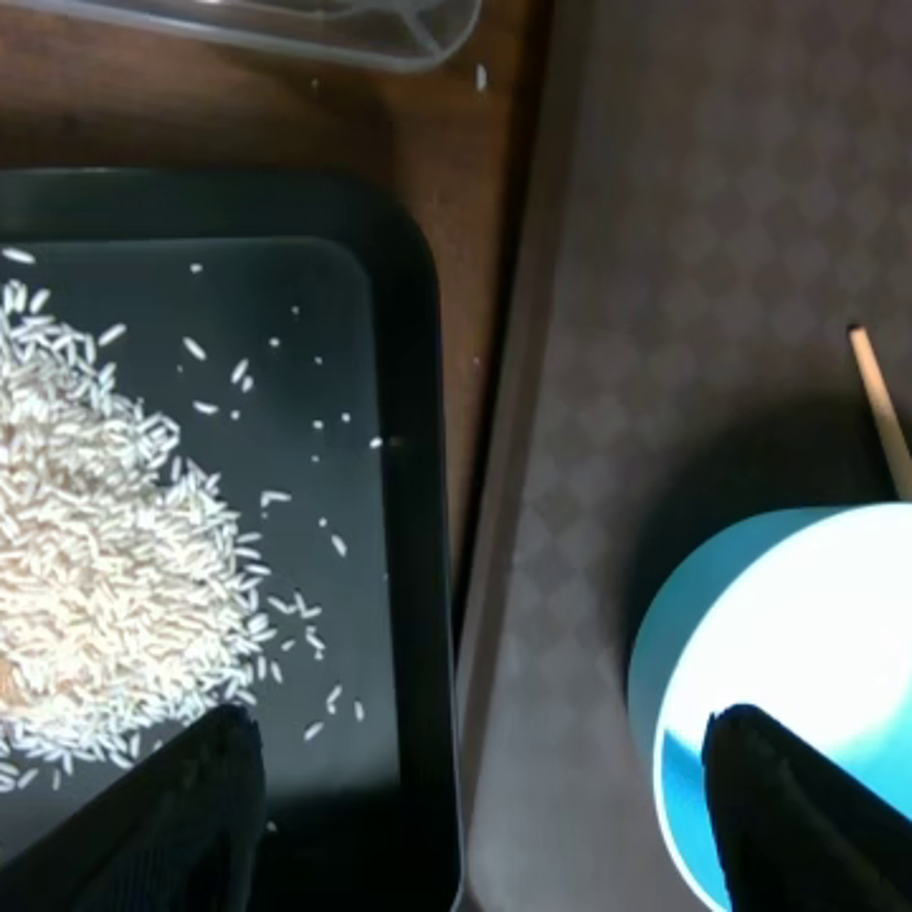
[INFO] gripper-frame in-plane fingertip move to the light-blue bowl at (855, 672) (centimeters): right 12, down 10
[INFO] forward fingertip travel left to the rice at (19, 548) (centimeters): 9
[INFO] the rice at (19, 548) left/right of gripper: left
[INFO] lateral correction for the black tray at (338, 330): left
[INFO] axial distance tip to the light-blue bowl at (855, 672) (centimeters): 13
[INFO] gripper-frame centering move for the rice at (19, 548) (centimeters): left 10, down 3
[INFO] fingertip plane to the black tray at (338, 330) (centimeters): 13
